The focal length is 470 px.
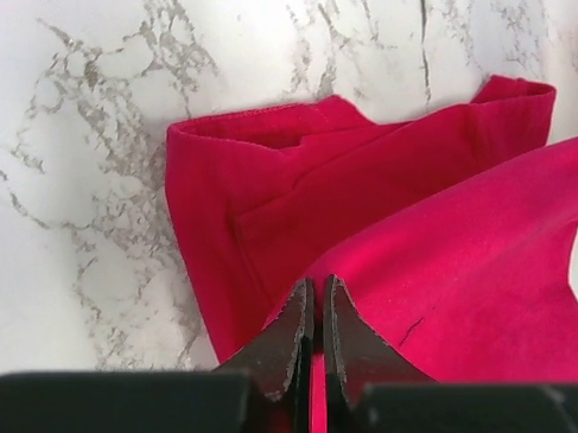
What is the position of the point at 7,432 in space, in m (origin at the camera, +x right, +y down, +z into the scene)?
(-0.019, 0.015, 0.032)

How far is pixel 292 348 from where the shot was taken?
8.9 centimetres

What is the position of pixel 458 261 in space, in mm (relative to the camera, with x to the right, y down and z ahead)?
(67, 18, 180)

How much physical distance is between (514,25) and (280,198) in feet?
0.75

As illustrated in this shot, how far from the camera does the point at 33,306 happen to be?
18.0 centimetres

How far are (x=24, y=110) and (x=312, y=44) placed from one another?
133mm

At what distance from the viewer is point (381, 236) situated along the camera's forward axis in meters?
0.16

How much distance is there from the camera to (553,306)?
280 mm

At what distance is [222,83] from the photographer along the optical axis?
8.46 inches

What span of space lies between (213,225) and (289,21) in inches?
4.28

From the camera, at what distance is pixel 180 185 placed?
0.20 m

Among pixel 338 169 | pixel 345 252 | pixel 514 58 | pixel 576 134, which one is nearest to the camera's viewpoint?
pixel 345 252

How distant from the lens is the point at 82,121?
0.615 feet

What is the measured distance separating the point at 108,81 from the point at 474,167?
20.0cm

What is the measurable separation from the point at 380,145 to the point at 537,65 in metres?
0.17

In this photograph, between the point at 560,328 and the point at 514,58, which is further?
the point at 514,58

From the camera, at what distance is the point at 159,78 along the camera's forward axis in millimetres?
201

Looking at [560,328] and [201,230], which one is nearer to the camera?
[201,230]

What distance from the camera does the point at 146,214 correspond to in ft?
0.65

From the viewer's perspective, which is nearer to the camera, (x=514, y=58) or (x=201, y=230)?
(x=201, y=230)

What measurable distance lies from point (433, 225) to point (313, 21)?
12.7cm

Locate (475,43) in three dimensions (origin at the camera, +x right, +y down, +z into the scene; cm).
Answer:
(12.1, -11.3, 29.6)

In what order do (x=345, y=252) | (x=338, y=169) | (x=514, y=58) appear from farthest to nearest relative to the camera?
(x=514, y=58)
(x=338, y=169)
(x=345, y=252)
